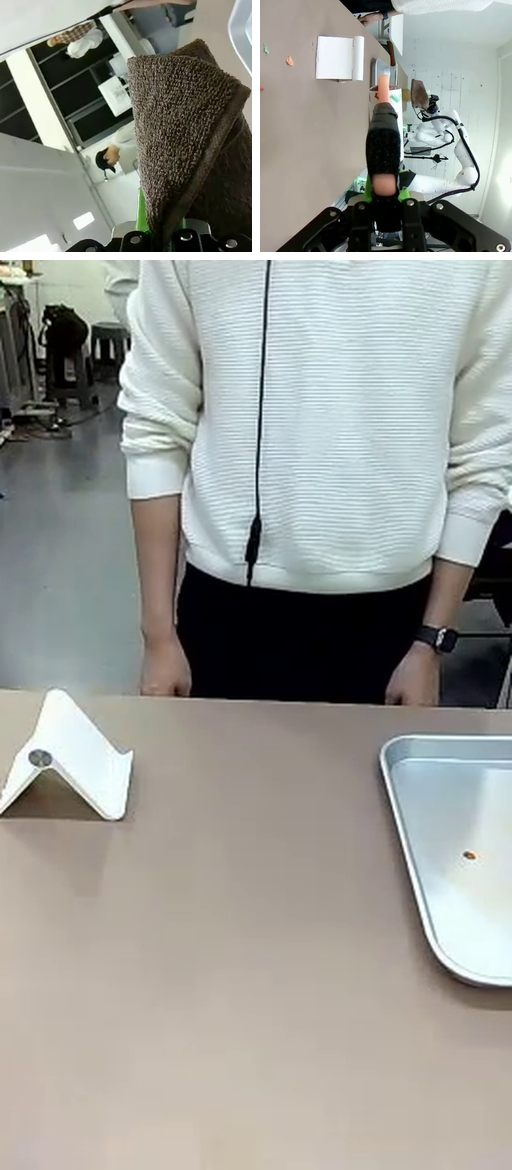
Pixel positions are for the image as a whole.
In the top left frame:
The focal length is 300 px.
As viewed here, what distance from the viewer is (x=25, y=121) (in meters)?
5.598

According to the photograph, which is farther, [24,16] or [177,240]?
[24,16]

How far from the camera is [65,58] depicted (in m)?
5.888

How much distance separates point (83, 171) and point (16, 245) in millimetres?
3309

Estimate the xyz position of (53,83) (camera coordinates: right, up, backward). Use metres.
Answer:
(-1.460, 0.854, -5.877)

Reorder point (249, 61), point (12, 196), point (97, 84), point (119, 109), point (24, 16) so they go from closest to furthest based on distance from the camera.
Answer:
point (249, 61) < point (24, 16) < point (12, 196) < point (119, 109) < point (97, 84)

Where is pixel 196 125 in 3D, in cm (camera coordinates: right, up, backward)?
(2.9, 0.0, -11.8)

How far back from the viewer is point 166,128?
0.405 ft

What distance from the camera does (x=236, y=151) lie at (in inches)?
5.61

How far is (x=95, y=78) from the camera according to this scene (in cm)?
589.0

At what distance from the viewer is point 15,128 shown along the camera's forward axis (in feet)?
18.258

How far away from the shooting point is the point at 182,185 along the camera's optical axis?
0.115 metres

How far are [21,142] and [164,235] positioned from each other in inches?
166.38

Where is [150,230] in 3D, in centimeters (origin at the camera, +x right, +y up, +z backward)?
(1.0, -4.2, -11.4)

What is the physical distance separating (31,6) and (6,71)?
5.692 m

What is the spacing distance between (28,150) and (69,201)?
1057mm

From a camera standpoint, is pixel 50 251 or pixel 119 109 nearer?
pixel 50 251

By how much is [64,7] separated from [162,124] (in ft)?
1.660

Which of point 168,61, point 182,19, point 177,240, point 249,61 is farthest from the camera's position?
point 182,19

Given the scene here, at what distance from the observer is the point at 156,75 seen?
0.433ft

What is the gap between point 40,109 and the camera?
18.490 feet

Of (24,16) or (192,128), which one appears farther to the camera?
(24,16)

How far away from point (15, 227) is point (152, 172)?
10.136ft
